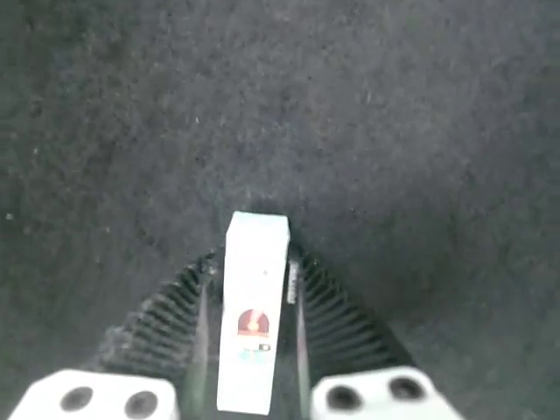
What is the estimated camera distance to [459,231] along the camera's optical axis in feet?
0.450

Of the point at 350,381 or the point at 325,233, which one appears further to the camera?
the point at 325,233

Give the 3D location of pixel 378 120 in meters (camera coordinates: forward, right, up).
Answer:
(0.124, 0.032, 0.026)

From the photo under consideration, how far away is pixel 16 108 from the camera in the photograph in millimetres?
128

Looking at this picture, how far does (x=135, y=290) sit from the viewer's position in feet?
0.483

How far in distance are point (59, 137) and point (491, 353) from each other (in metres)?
0.173

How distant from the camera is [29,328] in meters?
0.158

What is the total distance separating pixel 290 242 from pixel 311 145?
0.035 m

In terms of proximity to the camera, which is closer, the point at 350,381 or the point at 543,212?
the point at 350,381

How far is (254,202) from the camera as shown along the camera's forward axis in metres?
0.136

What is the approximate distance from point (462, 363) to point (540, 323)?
0.105 ft

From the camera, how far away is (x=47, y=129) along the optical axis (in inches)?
5.07

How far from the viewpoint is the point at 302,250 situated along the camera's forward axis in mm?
130

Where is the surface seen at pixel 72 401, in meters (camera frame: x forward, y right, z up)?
(0.077, -0.039, -0.038)

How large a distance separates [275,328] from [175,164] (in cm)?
6.2

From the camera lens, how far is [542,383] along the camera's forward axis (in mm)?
155

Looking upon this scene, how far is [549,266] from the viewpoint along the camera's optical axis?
0.140 meters

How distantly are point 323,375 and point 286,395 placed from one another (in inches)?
3.35

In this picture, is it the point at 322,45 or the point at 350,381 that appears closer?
the point at 350,381

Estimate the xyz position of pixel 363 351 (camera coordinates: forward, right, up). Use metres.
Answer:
(0.090, 0.020, -0.033)

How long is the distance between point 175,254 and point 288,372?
0.065 metres
